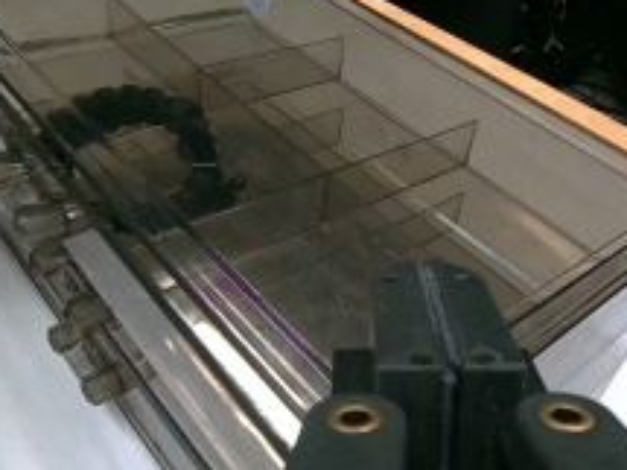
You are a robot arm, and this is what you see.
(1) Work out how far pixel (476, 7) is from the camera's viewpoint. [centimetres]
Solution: 157.9cm
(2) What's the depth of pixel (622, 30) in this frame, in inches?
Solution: 70.9in
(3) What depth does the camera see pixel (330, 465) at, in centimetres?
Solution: 6.1cm
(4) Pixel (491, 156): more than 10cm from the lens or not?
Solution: yes
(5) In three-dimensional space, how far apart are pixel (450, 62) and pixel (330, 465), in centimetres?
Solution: 19.4cm
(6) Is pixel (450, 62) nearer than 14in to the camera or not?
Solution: yes
